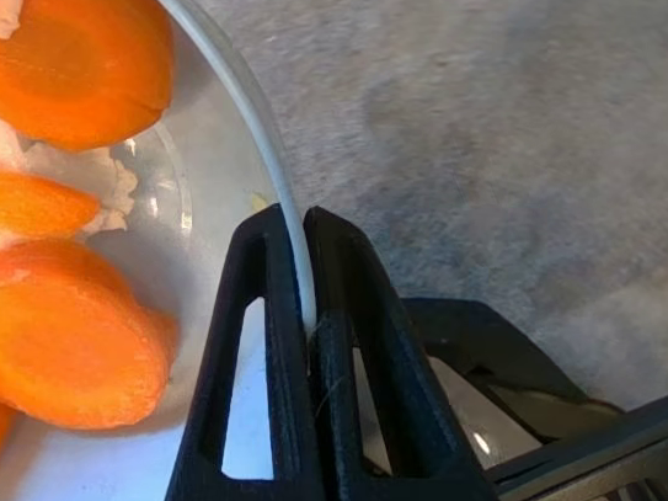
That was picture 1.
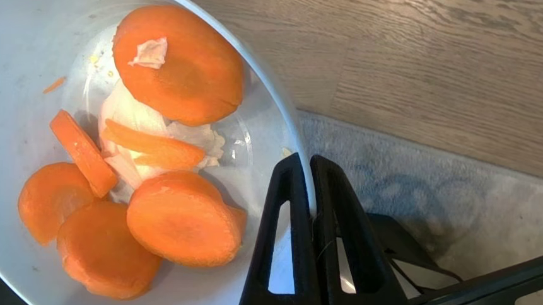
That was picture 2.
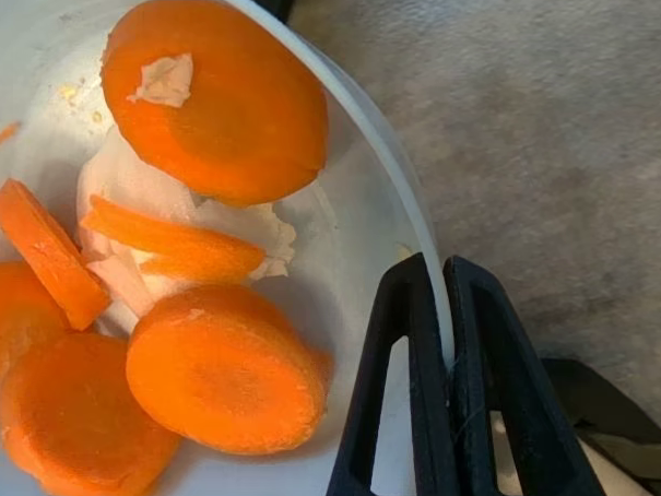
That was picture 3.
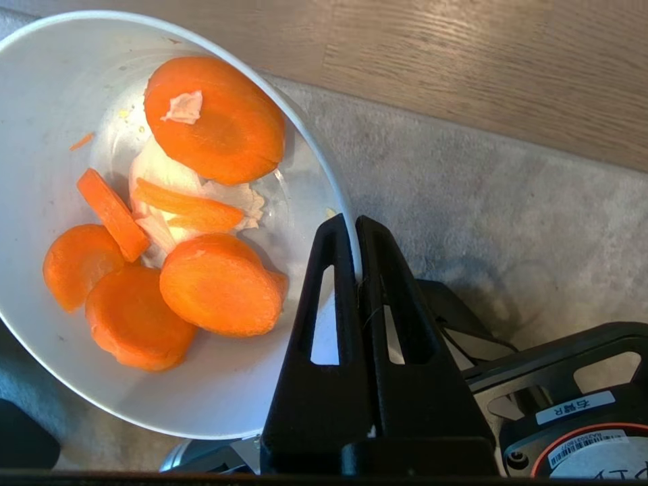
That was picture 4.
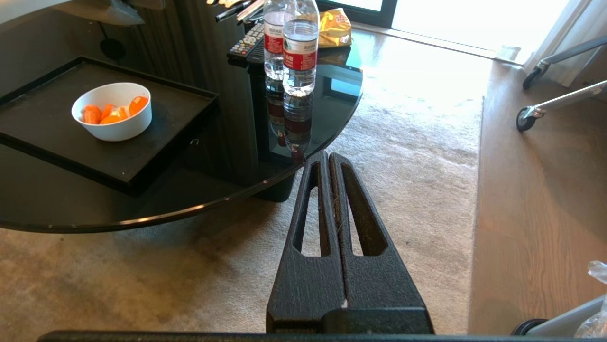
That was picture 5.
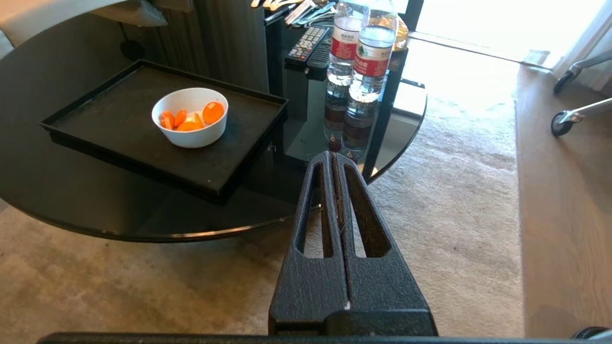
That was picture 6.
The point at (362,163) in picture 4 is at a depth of 73.6 centimeters.
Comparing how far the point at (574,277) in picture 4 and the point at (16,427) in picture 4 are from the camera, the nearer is the point at (574,277) in picture 4.
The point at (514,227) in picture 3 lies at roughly 73.3 centimeters from the camera.
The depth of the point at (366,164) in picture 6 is 51.0 centimeters.
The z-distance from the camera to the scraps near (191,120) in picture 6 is 52.8 centimeters.
